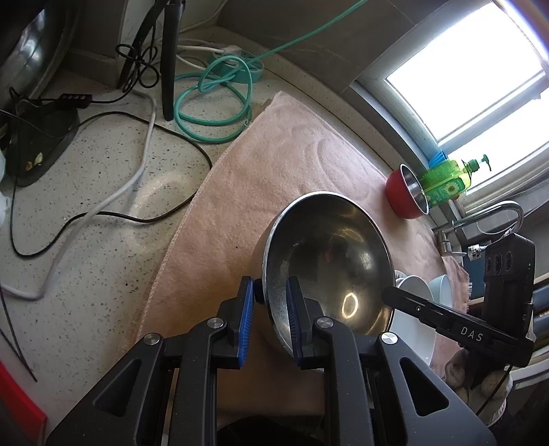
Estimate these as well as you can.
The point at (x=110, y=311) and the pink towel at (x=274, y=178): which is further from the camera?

The pink towel at (x=274, y=178) is further away.

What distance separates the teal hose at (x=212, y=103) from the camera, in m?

About 0.273 metres.

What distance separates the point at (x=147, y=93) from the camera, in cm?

It's roughly 22.1 centimetres from the lens.

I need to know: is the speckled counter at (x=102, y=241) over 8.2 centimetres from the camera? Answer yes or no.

yes

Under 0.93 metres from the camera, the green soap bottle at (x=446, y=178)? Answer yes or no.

yes

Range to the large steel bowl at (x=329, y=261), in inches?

About 7.6 inches.

